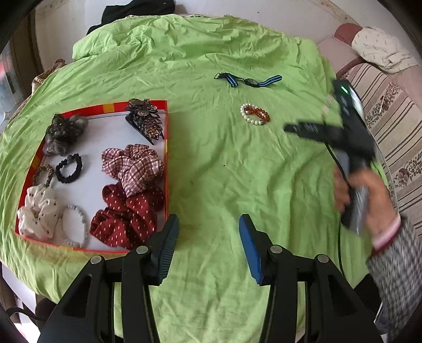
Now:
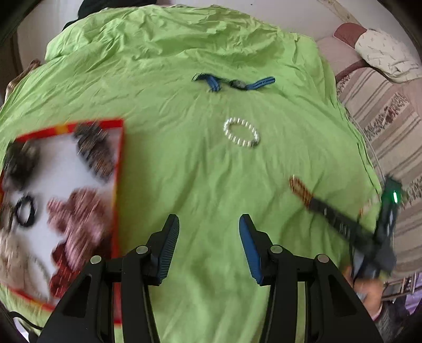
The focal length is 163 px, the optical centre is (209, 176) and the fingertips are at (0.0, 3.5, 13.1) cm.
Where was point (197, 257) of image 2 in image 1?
[230, 196]
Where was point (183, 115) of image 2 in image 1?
[210, 102]
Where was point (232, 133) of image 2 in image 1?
[250, 117]
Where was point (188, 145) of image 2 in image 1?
[217, 122]
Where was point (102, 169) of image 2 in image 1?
[152, 133]
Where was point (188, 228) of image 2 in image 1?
[222, 175]
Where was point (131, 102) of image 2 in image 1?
[167, 92]
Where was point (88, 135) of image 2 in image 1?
[142, 107]
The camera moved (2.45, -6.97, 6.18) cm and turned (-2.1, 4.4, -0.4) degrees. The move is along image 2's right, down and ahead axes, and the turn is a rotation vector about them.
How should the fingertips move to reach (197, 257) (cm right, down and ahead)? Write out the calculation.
Match in image 1: (230, 196)
Lens distortion: too large to triangulate
Depth by eye ~ 16.6 cm
Right of the camera ~ -1.4 cm
Down from the camera ~ 9.1 cm
Offset = (right, down, depth) - fingertips = (-1.4, 9.1, 16.6) - (0.0, 3.5, 13.1) = (-1.4, 5.6, 3.5) cm
Is that point where the fingertips would close? no
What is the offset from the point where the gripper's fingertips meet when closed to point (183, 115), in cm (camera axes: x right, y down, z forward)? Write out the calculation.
Match in image 1: (210, 102)
Lens distortion: too large to triangulate
Depth by eye ~ 26.8 cm
Right of the camera ~ -4.7 cm
Down from the camera ~ -10.7 cm
Offset = (right, down, depth) - fingertips = (-4.7, -10.7, 26.8) - (0.0, 3.5, 13.1) = (-4.7, -14.2, 13.7) cm
Is that point where the fingertips would close? no
